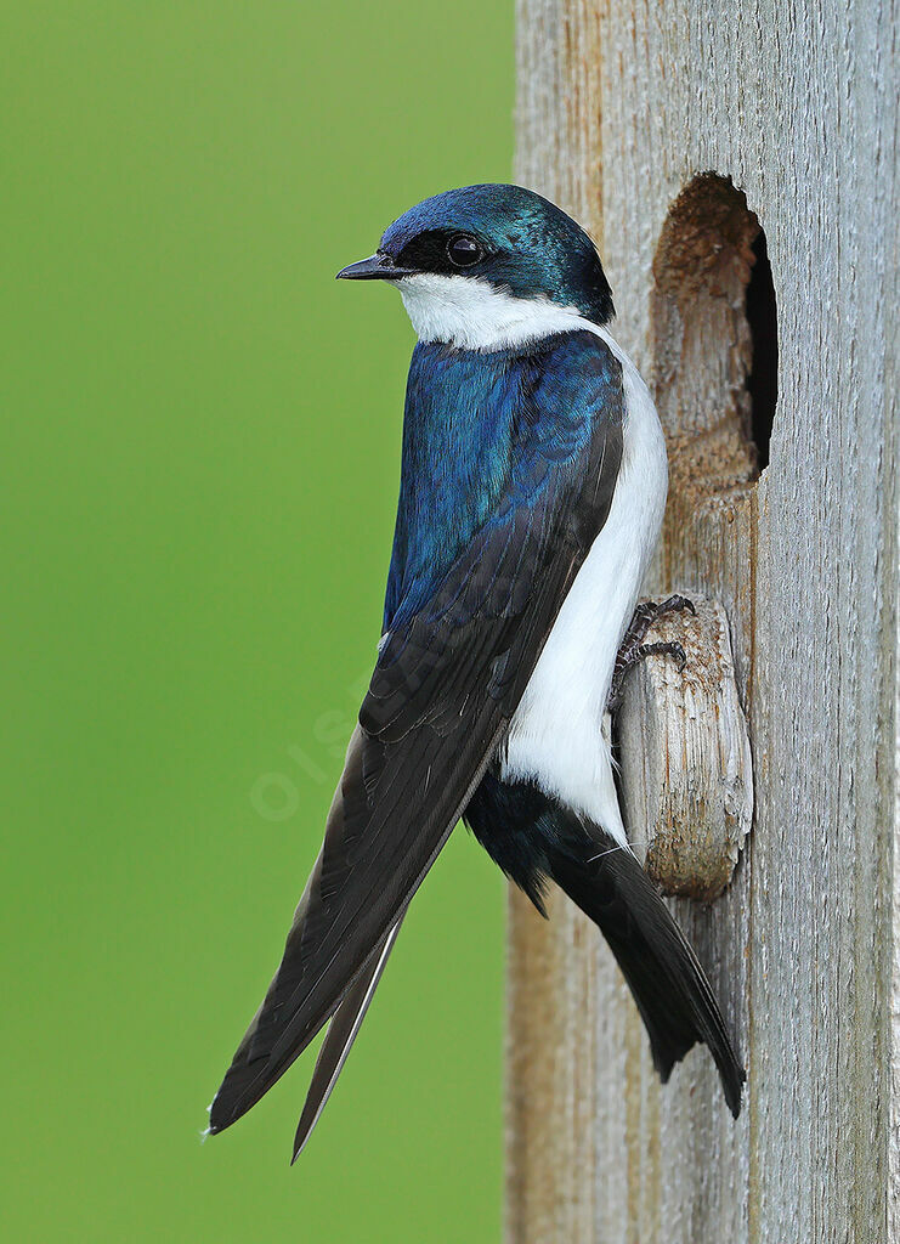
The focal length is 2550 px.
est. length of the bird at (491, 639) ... 133 mm
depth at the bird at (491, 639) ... 340 mm
